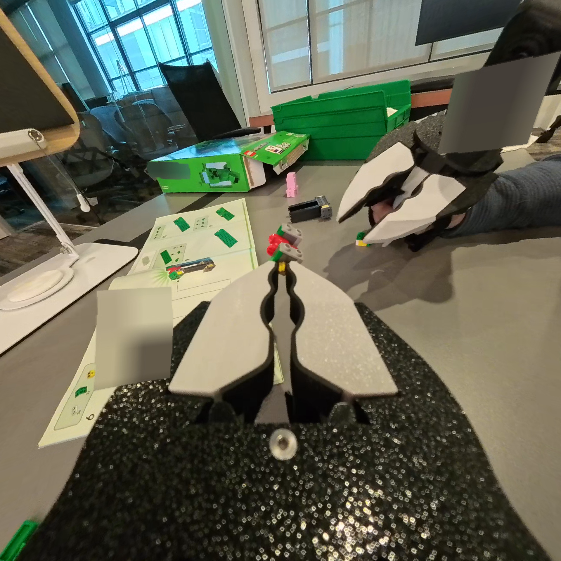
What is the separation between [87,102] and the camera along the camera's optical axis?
171.44 inches

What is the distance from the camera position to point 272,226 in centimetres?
37.1

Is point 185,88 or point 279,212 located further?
point 185,88

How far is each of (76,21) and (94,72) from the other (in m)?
0.65

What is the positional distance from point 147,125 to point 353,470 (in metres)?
4.17

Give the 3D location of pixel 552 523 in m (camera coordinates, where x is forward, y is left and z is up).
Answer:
(0.106, -0.122, -0.109)

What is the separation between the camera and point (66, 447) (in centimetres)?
16.2

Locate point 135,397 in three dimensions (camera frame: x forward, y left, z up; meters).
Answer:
(0.062, 0.038, -0.031)

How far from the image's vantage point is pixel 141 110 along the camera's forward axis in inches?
123.04

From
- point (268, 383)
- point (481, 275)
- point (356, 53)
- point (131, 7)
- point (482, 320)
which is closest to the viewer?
point (268, 383)

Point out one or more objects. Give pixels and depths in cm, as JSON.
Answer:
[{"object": "open instruction booklet", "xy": [197, 243], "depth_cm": 36.2}, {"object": "grey table", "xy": [424, 303], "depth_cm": 21.1}, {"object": "green lego box", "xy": [212, 169], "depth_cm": 50.5}, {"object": "black lego assembly", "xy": [309, 207], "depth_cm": 36.1}]

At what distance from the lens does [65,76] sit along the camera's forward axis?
14.092 ft

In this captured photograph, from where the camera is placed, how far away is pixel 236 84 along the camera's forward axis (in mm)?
3726

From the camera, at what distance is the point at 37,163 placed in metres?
2.70

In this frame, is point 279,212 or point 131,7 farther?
point 131,7

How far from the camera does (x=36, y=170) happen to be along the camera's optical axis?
2.76 metres

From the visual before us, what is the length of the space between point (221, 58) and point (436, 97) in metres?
4.25

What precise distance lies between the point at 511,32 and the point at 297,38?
4.59 metres
